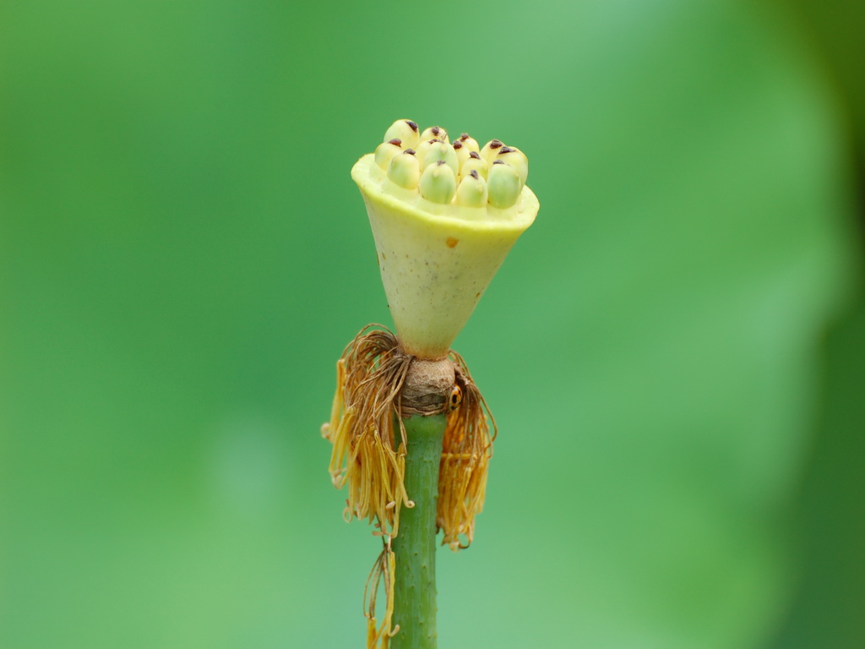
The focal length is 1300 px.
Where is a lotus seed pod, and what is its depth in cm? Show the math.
Pixel: (439, 240)
Endpoints: (426, 357), (441, 134)
Apparent size = sqrt((441 - 426)^2 + (357 - 134)^2) = 224 px
Actual size ≈ 4.6 cm
Distance from the camera = focal length * actual size / apparent size = 1300 * 4.6 / 224 = 26.7 cm
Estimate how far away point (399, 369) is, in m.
0.290
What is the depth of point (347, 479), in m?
0.308
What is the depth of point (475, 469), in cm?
30.9
